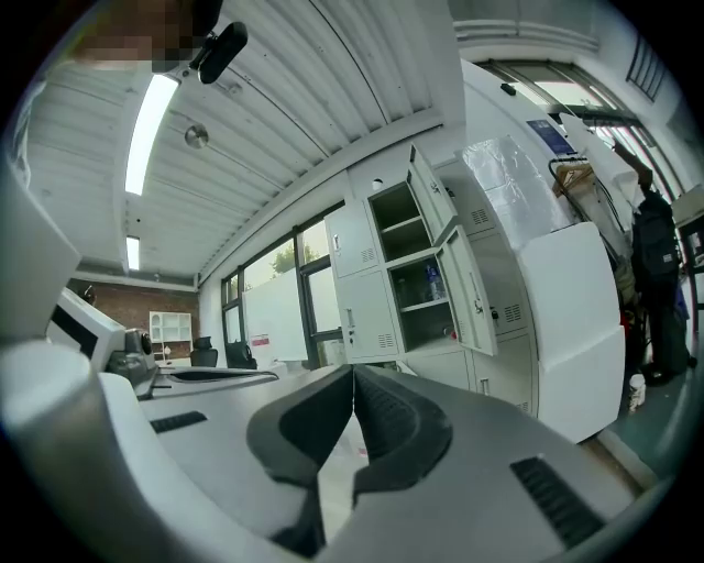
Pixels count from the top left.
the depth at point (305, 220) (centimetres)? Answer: 220.5
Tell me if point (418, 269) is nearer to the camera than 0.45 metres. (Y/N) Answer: N
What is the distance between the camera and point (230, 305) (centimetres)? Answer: 299.3
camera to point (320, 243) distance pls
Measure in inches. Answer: 82.5
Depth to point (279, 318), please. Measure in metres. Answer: 2.275
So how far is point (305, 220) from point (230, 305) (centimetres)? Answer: 245.2
